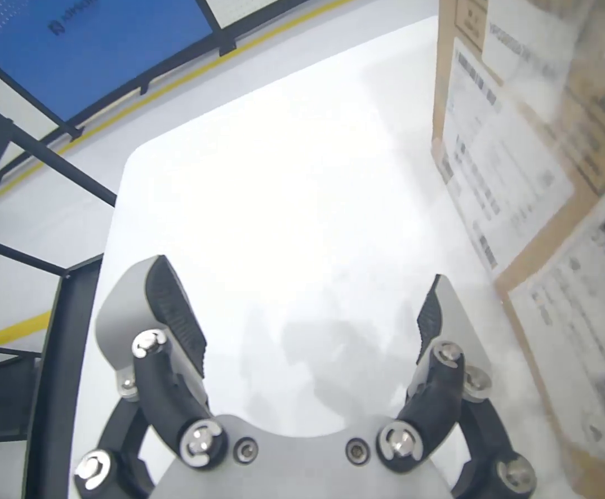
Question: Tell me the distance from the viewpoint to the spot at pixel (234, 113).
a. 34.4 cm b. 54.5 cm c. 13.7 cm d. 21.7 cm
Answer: a

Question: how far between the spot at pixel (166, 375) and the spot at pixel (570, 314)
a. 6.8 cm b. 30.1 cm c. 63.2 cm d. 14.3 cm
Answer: d

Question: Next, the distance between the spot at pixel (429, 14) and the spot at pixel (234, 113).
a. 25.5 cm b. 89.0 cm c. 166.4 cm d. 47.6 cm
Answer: c

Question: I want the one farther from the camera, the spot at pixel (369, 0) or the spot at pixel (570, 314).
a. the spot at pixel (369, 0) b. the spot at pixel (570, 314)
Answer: a

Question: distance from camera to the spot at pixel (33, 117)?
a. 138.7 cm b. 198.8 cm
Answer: b

